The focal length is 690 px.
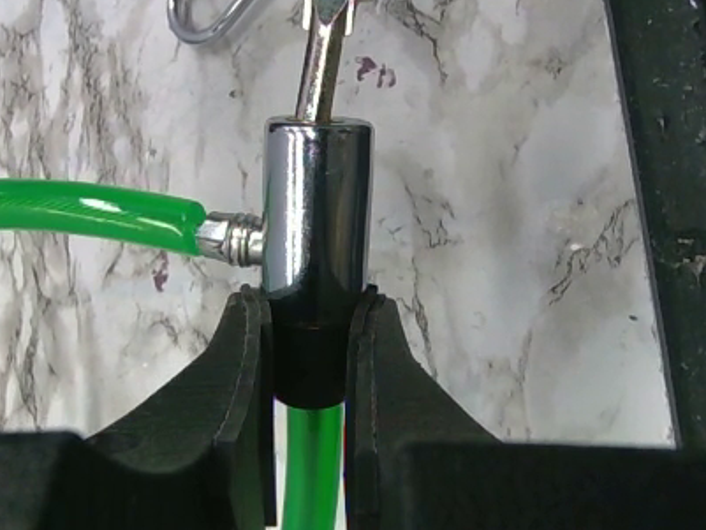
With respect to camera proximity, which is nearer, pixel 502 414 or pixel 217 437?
pixel 217 437

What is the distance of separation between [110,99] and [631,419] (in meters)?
0.286

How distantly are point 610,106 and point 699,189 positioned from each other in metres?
0.039

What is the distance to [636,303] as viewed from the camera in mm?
216

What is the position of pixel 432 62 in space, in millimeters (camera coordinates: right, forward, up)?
(30, 260, 77)

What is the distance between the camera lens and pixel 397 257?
26.0cm

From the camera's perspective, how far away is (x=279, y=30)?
0.299 metres

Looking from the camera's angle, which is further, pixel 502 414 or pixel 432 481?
pixel 502 414

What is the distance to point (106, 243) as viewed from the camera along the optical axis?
0.342 metres

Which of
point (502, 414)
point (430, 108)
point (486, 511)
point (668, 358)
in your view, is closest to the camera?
point (486, 511)

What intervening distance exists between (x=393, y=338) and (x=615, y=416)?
131mm

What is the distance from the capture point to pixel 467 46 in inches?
9.97

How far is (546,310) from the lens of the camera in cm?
23.0

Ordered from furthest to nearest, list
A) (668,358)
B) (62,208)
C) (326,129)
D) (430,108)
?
(430,108), (668,358), (62,208), (326,129)

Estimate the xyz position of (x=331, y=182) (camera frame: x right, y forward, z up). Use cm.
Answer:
(-0.4, 12.6, 1.5)

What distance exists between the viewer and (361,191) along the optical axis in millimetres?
131

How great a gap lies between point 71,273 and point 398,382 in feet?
0.982

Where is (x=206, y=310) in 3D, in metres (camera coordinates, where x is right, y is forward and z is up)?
(-0.064, 0.304, -0.020)

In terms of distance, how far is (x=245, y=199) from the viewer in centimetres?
29.9

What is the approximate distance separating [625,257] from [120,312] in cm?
23.0

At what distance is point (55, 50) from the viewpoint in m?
0.382

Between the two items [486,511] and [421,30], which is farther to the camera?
[421,30]

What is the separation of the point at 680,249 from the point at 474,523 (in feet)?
0.677
